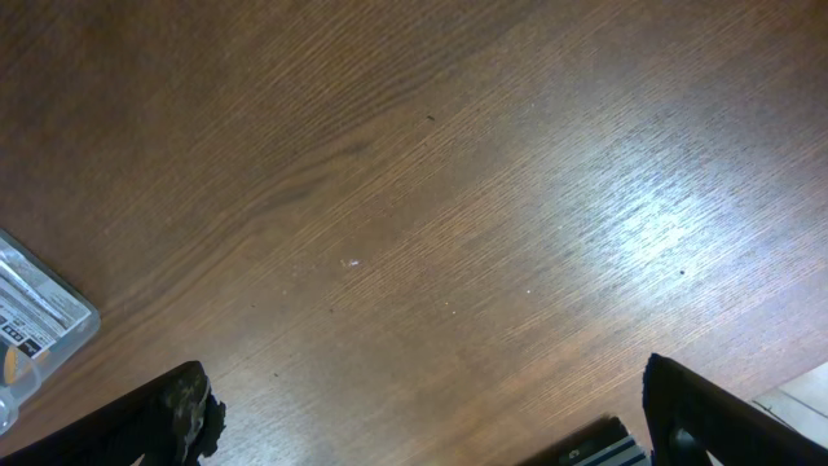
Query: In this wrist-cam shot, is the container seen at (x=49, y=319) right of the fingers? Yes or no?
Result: no
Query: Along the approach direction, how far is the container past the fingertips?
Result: 156 mm
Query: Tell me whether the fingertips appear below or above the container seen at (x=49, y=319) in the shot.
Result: below
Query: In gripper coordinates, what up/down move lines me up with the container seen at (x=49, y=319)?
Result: 98 mm down
